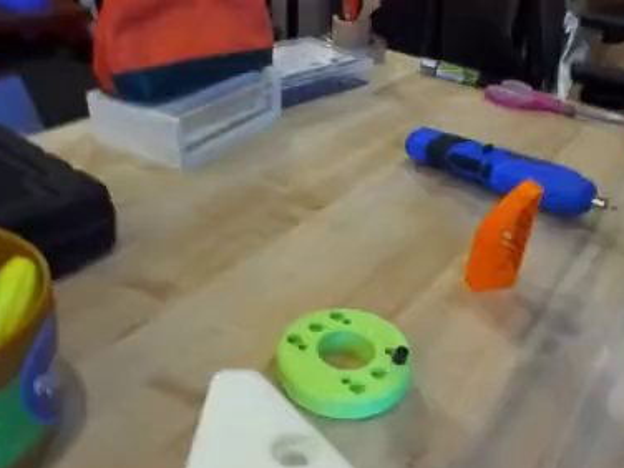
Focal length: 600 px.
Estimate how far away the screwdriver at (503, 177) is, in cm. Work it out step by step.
Physical size: about 4.6 cm
Opposite edges: (497, 195), (514, 151)
Size in the image = sqrt((514 - 497)^2 + (195 - 151)^2) = 47 px
Distance = focal length * physical size / size in the image = 600 * 4.6 / 47 = 58.7 cm
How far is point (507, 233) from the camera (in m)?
0.464
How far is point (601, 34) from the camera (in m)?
1.623
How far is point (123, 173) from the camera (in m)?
0.585
